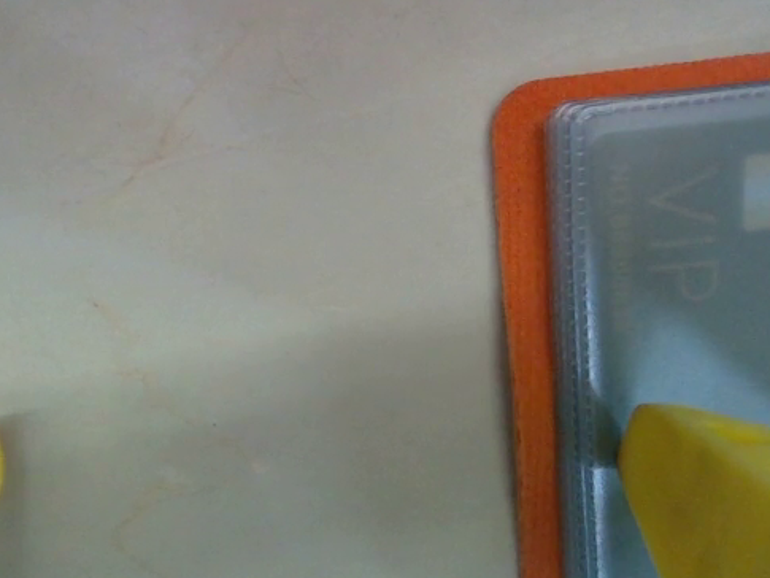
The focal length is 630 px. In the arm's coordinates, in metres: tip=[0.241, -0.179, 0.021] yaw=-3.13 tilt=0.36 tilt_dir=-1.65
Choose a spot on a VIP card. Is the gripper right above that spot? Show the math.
VIP card: pixel (704, 248)
Going straight down, the gripper lands at: (308, 420)
Offset right in the picture ~ 0.057 m
Offset up in the picture ~ 0.027 m
Picture right, in the arm's axes = (cos(yaw), sin(yaw)) = (cos(-3.13), sin(-3.13)) = (-1.000, -0.012)
Picture up, in the arm's axes = (-sin(yaw), cos(yaw)) = (0.012, -1.000)
Move = offset right * picture right + offset up * picture up = 0.057 * (-1.000, -0.012) + 0.027 * (0.012, -1.000) = (-0.057, -0.028) m
Target = tip + move = (0.241, -0.179) + (-0.057, -0.028) = (0.184, -0.207) m
Distance to move = sqrt((-0.057)**2 + (-0.028)**2) = 0.064 m
Lined up (within 0.02 m)? 0.064 >= 0.02, so no
